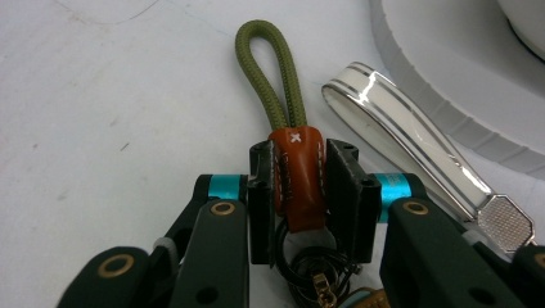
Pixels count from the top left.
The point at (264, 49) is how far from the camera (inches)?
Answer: 5.5 inches or so.
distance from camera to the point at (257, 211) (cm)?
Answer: It's roughly 7.3 centimetres from the lens.
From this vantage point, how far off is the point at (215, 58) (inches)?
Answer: Roughly 5.6 inches from the viewpoint.
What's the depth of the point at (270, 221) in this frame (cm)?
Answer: About 7.4 centimetres from the camera.
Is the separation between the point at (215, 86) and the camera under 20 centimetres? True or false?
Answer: True
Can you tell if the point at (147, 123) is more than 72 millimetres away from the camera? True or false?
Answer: True
